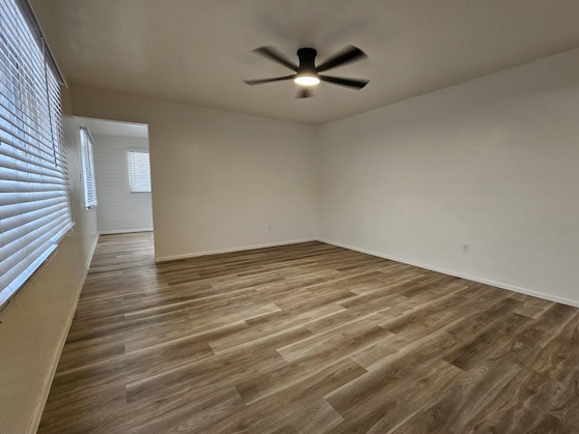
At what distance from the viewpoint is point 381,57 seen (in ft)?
8.80

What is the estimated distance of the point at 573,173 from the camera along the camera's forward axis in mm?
2460

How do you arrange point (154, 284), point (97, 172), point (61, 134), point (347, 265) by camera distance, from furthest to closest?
1. point (97, 172)
2. point (347, 265)
3. point (154, 284)
4. point (61, 134)

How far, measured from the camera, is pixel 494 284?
3.07 meters

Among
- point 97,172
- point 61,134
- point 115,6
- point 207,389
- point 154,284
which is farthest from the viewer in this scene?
point 97,172

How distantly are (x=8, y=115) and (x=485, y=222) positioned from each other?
4.18 metres

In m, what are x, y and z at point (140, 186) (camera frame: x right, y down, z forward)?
(-3.89, -0.80, 7.30)

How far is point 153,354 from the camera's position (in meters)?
1.97

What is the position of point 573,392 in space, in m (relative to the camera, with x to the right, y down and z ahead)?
(1.68, 1.04, 1.47)

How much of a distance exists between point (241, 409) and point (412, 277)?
2.78m

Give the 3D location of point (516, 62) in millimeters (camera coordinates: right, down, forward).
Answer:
(2442, -1660, 2695)

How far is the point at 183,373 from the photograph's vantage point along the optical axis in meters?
1.77

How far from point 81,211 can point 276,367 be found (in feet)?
11.8

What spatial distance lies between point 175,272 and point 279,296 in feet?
5.64

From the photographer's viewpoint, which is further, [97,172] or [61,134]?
[97,172]

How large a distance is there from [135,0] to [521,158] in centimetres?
389

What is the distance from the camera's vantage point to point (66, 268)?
2.47m

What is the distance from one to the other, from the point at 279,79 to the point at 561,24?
2420 millimetres

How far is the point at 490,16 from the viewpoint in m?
1.98

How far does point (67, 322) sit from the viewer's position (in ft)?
7.69

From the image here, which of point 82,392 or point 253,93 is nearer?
point 82,392

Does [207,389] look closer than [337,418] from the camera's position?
No

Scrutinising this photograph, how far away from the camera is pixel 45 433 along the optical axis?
4.50 ft
